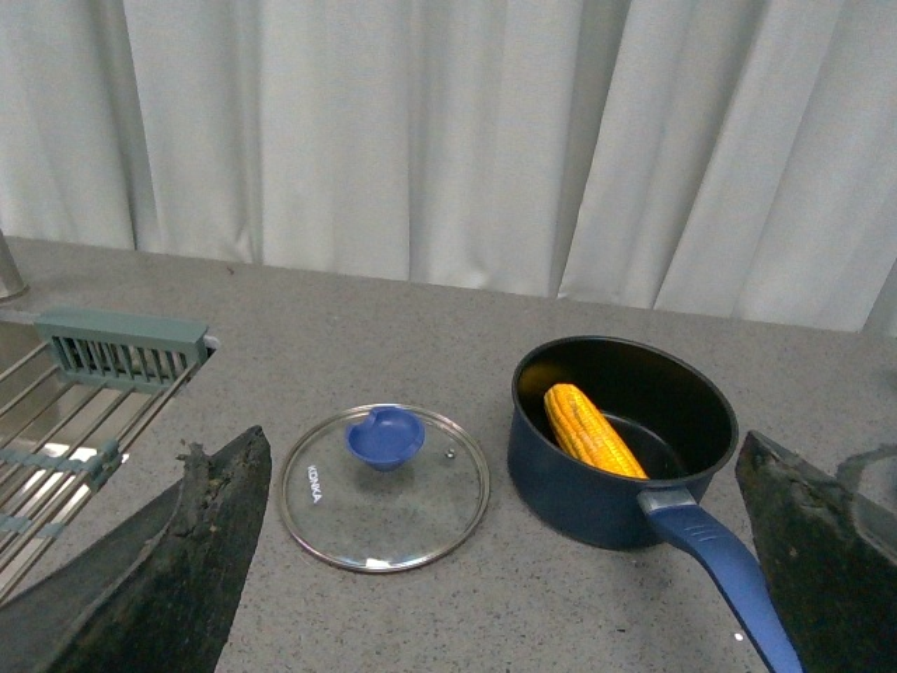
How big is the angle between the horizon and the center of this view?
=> 33°
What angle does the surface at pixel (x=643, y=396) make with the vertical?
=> 1°
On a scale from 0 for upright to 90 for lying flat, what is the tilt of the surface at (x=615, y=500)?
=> 7°
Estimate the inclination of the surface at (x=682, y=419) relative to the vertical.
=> 0°
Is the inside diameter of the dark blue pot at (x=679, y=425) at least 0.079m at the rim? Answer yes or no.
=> Yes
